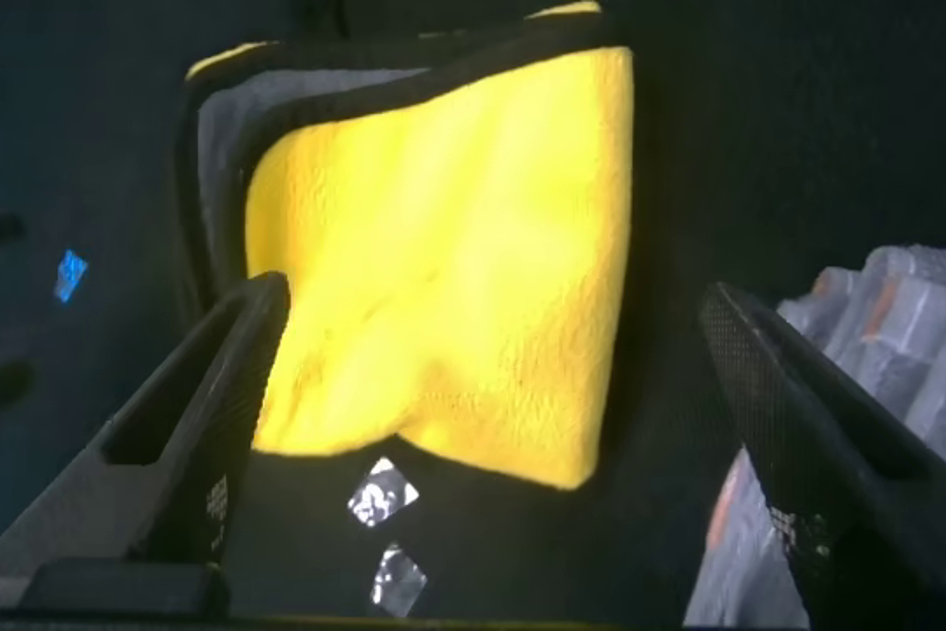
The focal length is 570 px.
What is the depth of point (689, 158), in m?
0.184
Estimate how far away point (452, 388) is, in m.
0.185
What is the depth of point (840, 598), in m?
0.080
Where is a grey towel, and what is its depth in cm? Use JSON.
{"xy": [924, 325], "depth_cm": 15.2}
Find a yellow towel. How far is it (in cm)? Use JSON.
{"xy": [451, 263], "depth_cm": 18.5}
